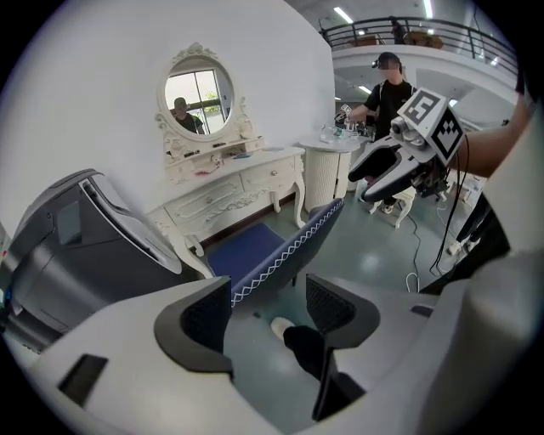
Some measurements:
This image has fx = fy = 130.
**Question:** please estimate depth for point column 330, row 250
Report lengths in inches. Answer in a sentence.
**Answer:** The estimated depth of point column 330, row 250 from the camera is 42.2 inches.

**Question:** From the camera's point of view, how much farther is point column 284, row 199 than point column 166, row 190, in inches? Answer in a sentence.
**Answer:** The distance from the camera to point column 284, row 199 exceeds that to point column 166, row 190 by 41.3 inches.

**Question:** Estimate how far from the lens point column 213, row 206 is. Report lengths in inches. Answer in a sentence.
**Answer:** The range from the camera to point column 213, row 206 is 24.4 inches.

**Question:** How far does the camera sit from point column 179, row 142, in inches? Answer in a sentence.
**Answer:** Relative to the camera, point column 179, row 142 sits at a depth of 25.7 inches.

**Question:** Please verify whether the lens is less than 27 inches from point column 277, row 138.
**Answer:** No.

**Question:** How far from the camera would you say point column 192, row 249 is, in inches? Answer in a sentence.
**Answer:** In this image, the depth of point column 192, row 249 is roughly 42.8 inches.

